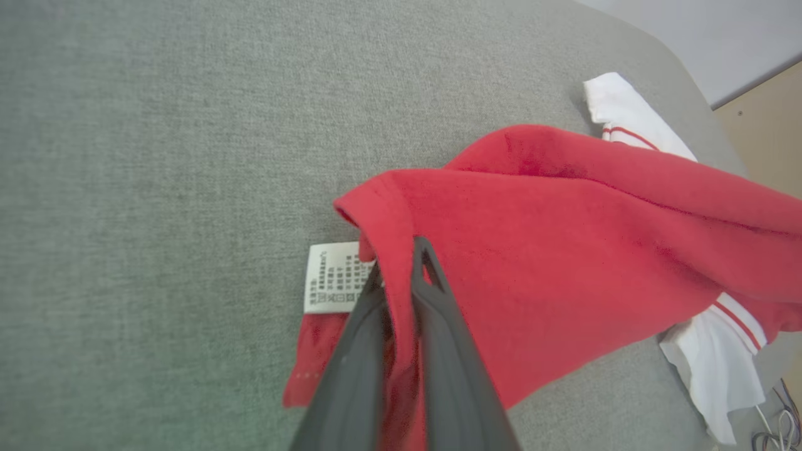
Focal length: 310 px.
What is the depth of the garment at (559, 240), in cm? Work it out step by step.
True size: about 12.5 cm
Opposite edges: (516, 126), (603, 354)
Apparent size = sqrt((603 - 516)^2 + (354 - 126)^2) = 244 px
Distance = focal length * true size / apparent size = 310 * 12.5 / 244 = 15.9 cm
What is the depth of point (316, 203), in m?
0.12
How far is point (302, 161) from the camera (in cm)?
12.7
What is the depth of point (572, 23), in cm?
29.5
